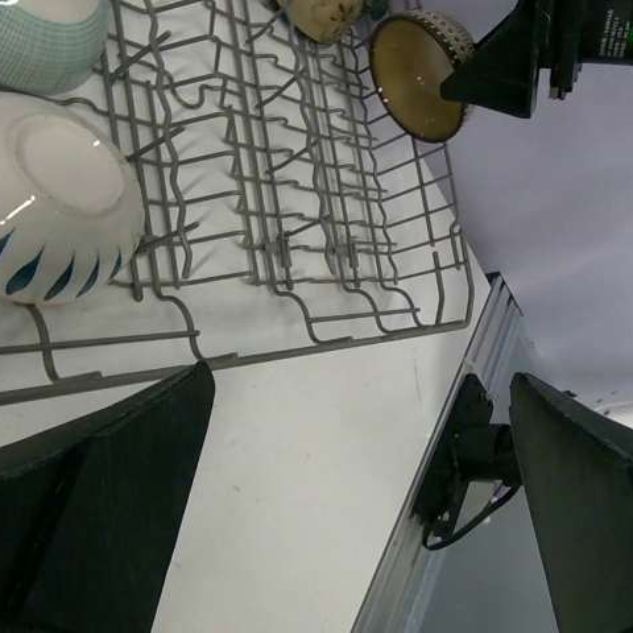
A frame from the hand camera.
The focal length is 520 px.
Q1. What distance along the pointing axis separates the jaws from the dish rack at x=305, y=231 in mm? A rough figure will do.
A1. 278 mm

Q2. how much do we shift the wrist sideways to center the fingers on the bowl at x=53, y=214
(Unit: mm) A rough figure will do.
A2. left 151 mm

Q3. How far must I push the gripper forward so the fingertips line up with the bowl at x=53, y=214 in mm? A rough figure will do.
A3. 109 mm

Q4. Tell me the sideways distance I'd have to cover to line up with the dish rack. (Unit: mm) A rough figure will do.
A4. left 66 mm

